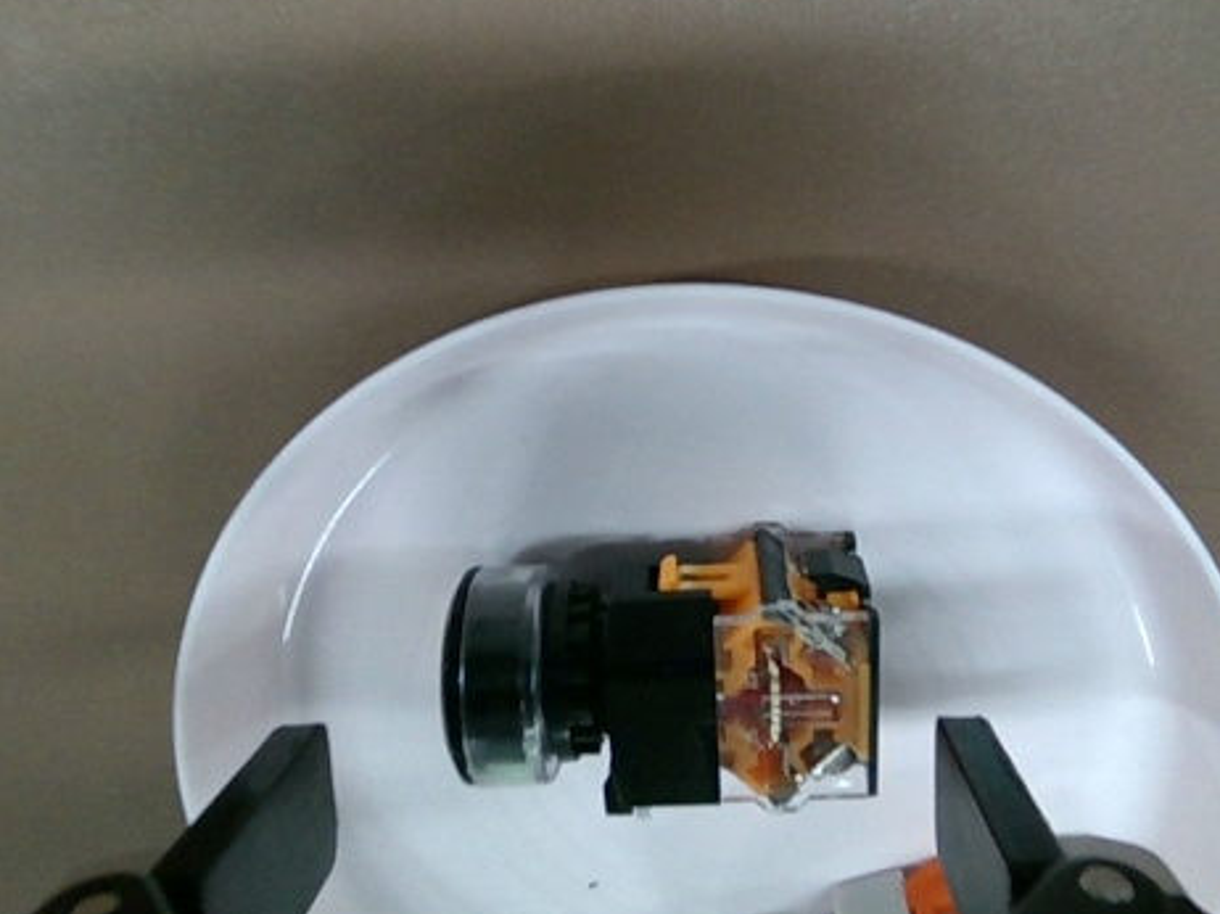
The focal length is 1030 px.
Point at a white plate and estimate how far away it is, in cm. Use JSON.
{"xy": [1054, 606], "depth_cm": 17.5}
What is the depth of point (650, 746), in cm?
15.7
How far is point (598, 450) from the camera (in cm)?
17.1
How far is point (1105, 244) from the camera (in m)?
0.160
